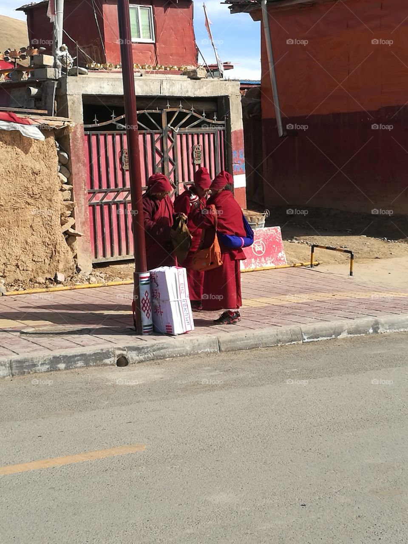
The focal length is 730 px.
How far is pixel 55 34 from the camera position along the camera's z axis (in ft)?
39.4

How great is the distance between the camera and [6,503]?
406 centimetres

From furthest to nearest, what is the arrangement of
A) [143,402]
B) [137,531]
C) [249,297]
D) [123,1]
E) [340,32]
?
1. [340,32]
2. [249,297]
3. [123,1]
4. [143,402]
5. [137,531]

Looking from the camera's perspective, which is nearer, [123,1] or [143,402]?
[143,402]

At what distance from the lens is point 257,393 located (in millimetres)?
6191

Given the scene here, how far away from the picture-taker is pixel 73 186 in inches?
467

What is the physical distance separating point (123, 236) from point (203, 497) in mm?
9055

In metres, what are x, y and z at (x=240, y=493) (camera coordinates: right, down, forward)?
(0.21, 1.27, 4.16)

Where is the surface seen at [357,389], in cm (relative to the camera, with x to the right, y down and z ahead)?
(132, 101, 627)

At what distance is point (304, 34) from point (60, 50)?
9614 mm

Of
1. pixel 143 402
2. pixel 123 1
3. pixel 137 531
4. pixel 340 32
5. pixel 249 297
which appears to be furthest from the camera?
pixel 340 32

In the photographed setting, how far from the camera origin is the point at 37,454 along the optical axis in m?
4.80

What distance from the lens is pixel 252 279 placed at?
12.3m

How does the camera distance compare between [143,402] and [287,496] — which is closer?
[287,496]

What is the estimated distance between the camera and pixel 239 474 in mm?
4430

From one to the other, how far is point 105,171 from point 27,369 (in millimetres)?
6091

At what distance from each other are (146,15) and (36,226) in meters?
10.1

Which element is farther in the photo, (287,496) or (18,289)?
(18,289)

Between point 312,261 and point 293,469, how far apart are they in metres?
9.23

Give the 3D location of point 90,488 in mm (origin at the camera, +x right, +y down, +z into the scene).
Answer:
(-662, 1259, 4242)

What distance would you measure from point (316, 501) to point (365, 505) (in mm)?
264

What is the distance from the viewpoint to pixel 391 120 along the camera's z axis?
17.9 metres

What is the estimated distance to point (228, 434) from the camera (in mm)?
5137
